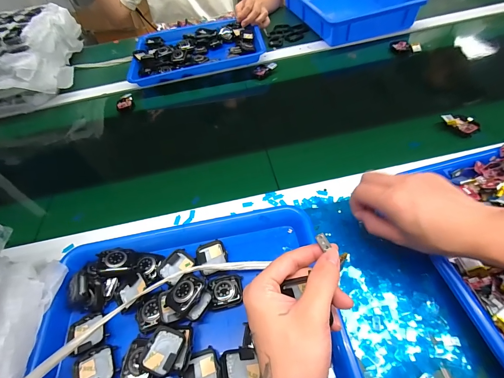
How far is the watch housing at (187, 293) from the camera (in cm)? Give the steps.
Endpoints: (197, 276), (172, 310)
True size ≈ 4.8 cm
Size in pixels = sqrt((197 - 172)^2 + (310 - 276)^2) = 42 px
Focal length ≈ 260 px
Depth = focal length * true size / size in pixels = 260 * 4.8 / 42 = 29.7 cm
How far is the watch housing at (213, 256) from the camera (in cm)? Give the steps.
Endpoints: (196, 263), (226, 251)
True size ≈ 4.2 cm
Size in pixels = sqrt((226 - 196)^2 + (263 - 251)^2) = 32 px
Depth = focal length * true size / size in pixels = 260 * 4.2 / 32 = 34.1 cm
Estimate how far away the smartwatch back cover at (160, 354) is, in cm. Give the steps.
Endpoints: (173, 328), (151, 373)
True size ≈ 5.3 cm
Size in pixels = sqrt((173 - 151)^2 + (373 - 328)^2) = 50 px
Depth = focal length * true size / size in pixels = 260 * 5.3 / 50 = 27.6 cm
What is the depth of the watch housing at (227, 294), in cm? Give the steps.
Endpoints: (226, 275), (226, 308)
True size ≈ 4.0 cm
Size in pixels = 308 - 275 = 33 px
Depth = focal length * true size / size in pixels = 260 * 4.0 / 33 = 31.5 cm
